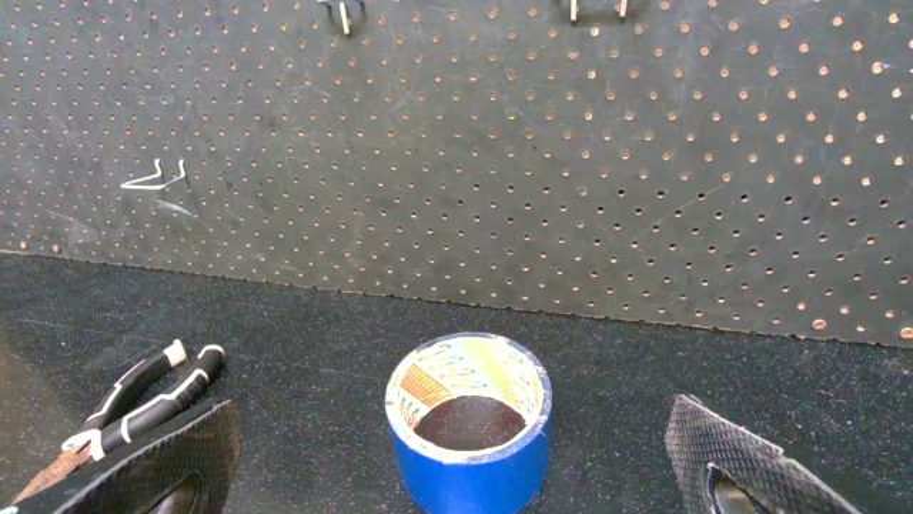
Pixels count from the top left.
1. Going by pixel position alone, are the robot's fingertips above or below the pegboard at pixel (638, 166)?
below
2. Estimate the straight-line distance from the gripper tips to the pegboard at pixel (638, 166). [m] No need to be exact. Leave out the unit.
0.27
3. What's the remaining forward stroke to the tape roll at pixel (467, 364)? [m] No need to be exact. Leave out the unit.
0.15
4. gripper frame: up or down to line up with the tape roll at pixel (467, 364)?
down
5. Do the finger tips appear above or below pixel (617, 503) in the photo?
above
